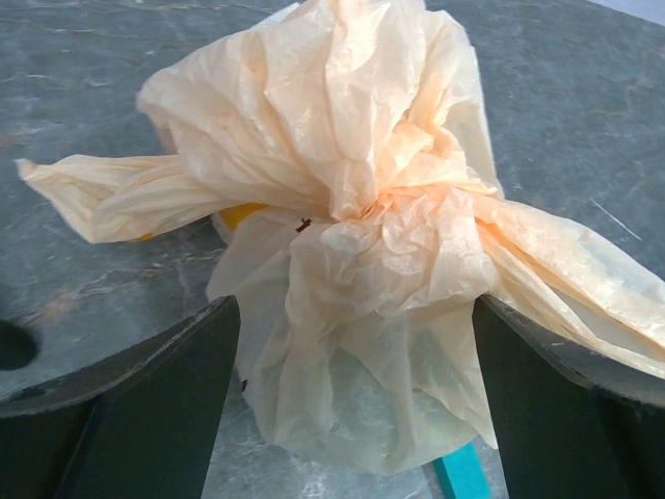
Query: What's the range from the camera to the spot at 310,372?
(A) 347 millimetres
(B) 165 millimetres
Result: B
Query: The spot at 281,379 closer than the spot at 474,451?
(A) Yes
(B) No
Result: A
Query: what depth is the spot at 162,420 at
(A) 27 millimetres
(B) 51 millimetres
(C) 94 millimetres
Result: C
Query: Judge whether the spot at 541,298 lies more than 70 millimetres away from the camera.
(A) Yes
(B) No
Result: A
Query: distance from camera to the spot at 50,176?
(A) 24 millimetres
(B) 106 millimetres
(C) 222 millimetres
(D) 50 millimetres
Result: C
